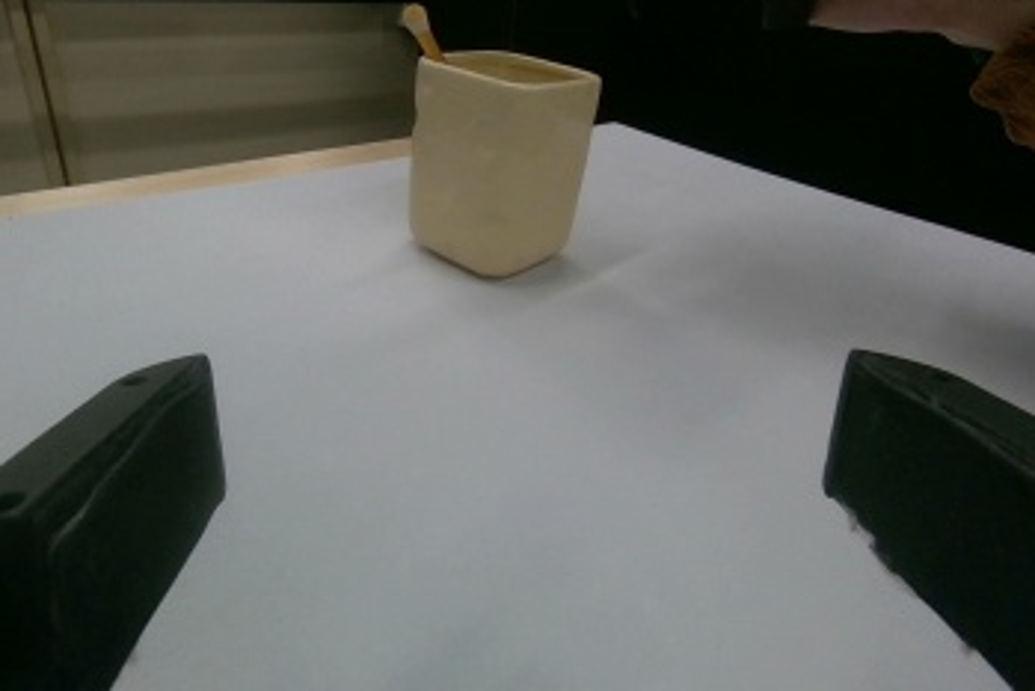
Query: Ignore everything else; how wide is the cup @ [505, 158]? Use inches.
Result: 3.8 inches
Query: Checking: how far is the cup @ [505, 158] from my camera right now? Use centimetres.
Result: 33.1 centimetres
